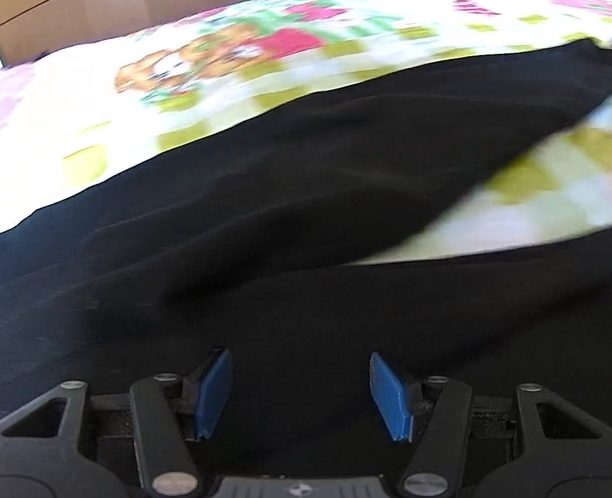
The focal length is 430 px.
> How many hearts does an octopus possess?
An octopus possesses three hearts.
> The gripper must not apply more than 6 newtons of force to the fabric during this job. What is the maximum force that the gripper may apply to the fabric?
The gripper may apply a maximum force of 6 newtons.
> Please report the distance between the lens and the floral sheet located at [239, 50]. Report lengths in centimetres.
The floral sheet located at [239, 50] sits about 59.9 centimetres away.
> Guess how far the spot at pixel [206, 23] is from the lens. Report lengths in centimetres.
I'd say 86.3 centimetres.
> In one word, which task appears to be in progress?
Folding
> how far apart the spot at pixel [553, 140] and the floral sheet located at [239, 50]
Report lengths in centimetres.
Approximately 48.0 centimetres.
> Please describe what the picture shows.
The picture shows an open two-fingered gripper with blue pads above a black garment or cloth, which is spread over a pale sheet printed with bears, flowers and a yellow-green check pattern.
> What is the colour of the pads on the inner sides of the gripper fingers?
Blue.
